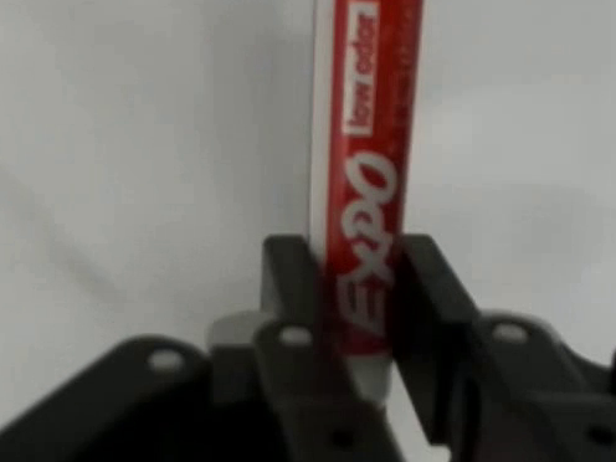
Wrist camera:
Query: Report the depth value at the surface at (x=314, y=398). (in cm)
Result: 11.0 cm
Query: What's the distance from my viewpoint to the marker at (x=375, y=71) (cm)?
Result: 14.6 cm
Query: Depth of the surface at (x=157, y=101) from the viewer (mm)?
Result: 230 mm
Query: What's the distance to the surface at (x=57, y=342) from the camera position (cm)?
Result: 25.1 cm
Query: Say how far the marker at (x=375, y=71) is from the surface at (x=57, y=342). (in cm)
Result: 14.4 cm
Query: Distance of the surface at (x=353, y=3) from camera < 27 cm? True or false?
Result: true
